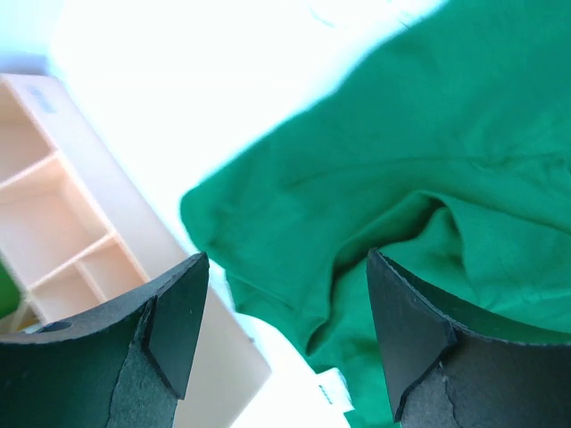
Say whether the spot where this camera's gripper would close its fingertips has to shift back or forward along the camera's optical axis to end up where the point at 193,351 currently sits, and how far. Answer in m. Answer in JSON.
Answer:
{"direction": "back", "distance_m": 0.026}

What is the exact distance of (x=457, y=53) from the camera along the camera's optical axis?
0.476 feet

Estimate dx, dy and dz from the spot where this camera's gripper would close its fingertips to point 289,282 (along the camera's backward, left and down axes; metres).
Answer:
(-0.079, -0.001, 0.025)

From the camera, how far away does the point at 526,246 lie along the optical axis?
15.3cm

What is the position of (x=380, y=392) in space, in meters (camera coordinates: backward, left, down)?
(-0.200, -0.052, 0.102)

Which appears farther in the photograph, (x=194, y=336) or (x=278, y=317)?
(x=278, y=317)

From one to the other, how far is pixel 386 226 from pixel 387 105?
0.196 feet

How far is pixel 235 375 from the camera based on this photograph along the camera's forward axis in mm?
252

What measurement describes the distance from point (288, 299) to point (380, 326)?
11.1cm

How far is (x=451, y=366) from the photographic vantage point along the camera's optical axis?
0.233ft

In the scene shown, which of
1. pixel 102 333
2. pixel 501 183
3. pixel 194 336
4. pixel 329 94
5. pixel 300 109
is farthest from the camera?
pixel 300 109

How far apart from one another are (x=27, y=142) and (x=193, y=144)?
0.534ft

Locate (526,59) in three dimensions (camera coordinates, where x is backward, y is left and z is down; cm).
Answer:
(-13.4, -9.2, -6.1)

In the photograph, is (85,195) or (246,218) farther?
(85,195)

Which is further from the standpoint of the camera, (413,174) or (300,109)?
(300,109)

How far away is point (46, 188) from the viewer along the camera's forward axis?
28.7cm

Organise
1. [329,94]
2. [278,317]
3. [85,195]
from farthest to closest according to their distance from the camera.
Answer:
[85,195], [278,317], [329,94]

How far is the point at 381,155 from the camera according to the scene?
0.172 metres

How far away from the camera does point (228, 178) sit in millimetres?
218

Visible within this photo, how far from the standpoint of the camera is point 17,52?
28.5 centimetres

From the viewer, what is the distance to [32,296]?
0.250 m

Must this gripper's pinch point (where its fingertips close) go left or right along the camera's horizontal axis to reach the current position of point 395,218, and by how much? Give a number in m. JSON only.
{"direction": "right", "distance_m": 0.055}

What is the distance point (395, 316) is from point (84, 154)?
0.273 metres

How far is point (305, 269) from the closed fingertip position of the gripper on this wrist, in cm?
7.1

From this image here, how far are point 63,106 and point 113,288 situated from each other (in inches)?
6.38

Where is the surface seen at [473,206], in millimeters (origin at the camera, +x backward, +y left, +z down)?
(-158, -83, -4)

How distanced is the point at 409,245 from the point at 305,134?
7.8cm
